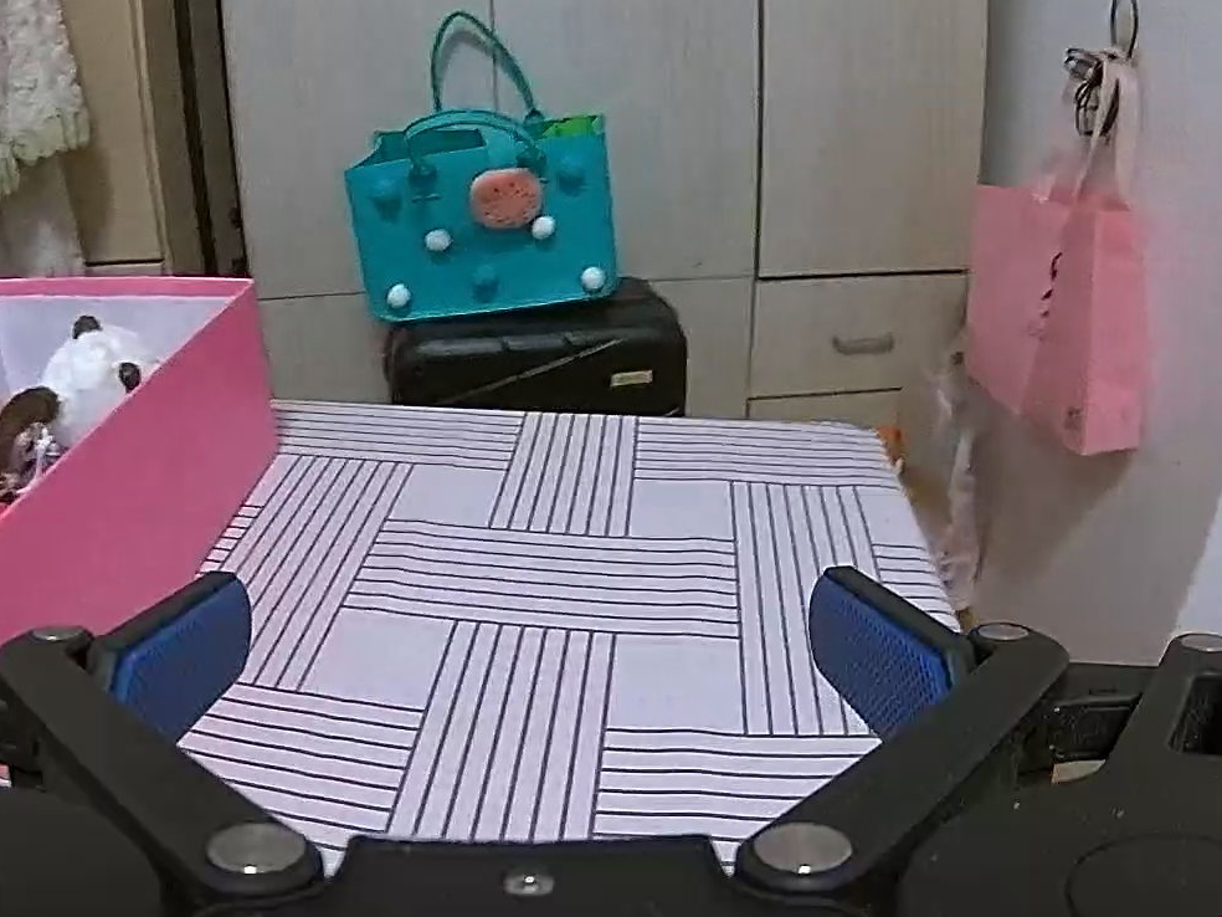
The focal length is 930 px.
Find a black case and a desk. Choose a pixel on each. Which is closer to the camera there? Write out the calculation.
Black case: at (538, 352), depth ~ 103.1 cm
Desk: at (544, 569), depth ~ 42.7 cm
Comparison: 42.7 < 103.1
Answer: desk
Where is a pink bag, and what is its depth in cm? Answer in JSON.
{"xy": [1059, 308], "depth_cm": 87.7}
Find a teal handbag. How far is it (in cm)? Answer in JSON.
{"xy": [482, 221], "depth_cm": 99.7}
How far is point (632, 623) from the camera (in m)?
0.39
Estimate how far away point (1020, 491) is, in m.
1.11
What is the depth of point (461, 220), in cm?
101.5
